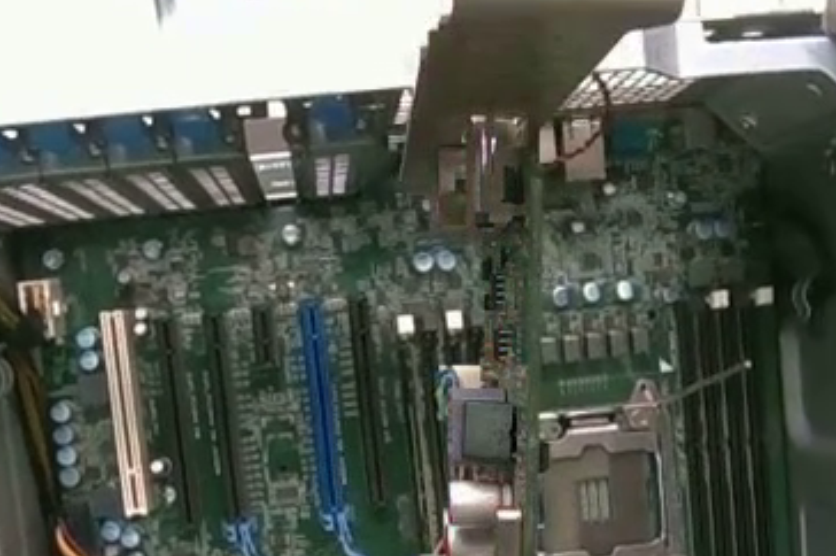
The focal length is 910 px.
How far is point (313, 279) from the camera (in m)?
0.387
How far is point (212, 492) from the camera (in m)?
0.388
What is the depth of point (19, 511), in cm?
35.5
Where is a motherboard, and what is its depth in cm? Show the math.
Location: (276, 417)
Endpoints: (100, 540), (775, 413)
Span in the image = √((775 - 100)² + (540 - 413)²) = 687 px
Actual span ≈ 30.2 cm
Depth = focal length × actual span / span in the image = 910 × 30.2 / 687 = 40.0 cm
